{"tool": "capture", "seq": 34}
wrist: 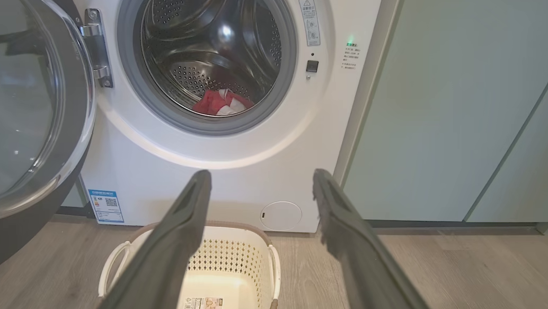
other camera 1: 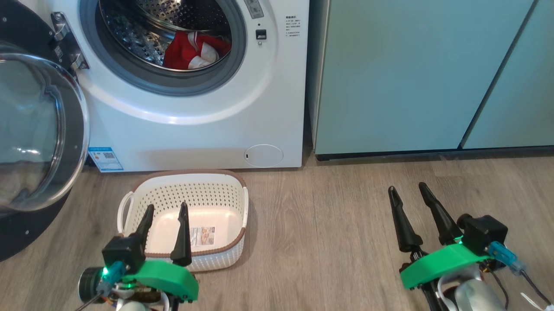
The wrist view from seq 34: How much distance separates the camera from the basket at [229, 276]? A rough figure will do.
0.63 metres.

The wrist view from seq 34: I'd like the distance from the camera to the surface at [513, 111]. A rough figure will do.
0.59 metres.

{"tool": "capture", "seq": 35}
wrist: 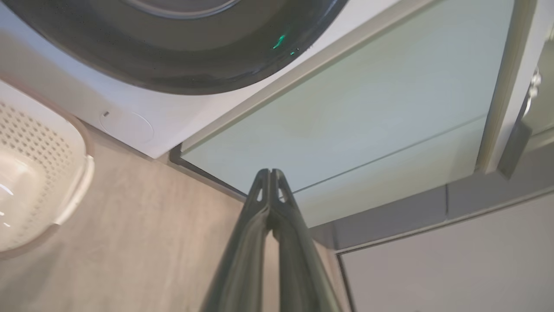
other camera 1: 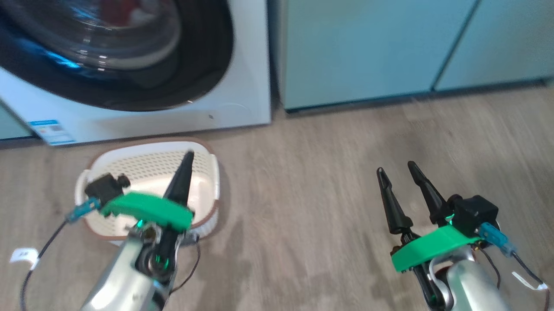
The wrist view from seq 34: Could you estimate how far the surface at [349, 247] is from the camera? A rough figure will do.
0.08 metres.

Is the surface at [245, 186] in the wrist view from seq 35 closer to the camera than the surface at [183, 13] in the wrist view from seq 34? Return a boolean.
False

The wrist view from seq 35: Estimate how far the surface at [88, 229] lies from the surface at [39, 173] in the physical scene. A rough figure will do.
0.14 metres.

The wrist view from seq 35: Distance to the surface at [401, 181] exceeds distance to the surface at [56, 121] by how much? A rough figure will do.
0.49 metres.

